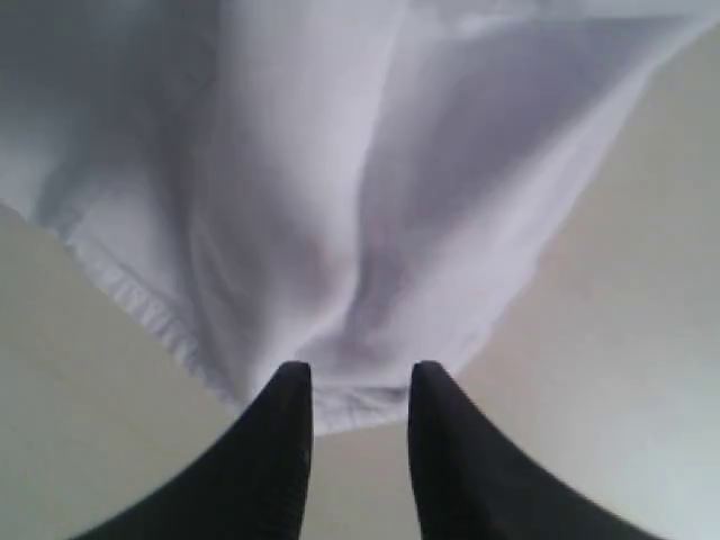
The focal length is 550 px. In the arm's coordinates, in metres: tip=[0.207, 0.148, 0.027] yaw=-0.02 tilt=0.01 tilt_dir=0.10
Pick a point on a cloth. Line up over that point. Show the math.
Cloth: at (329, 185)
Spot straight below the gripper: (353, 303)
Offset right in the picture ≈ -0.007 m
Offset up in the picture ≈ 0.035 m
Picture right, in the arm's axes = (cos(yaw), sin(yaw)) = (cos(-0.02), sin(-0.02)) = (1.000, -0.020)
Picture up, in the arm's axes = (-sin(yaw), cos(yaw)) = (0.020, 1.000)
Move = offset right · picture right + offset up · picture up = -0.007 · (1.000, -0.020) + 0.035 · (0.020, 1.000) = (-0.006, 0.035) m
Target = tip + move = (0.207, 0.148) + (-0.006, 0.035) = (0.201, 0.183) m
Length of the move = √((-0.006)² + 0.035²) = 0.036 m
Lined up before the move (within 0.02 m)? 0.036 ≥ 0.02, so no
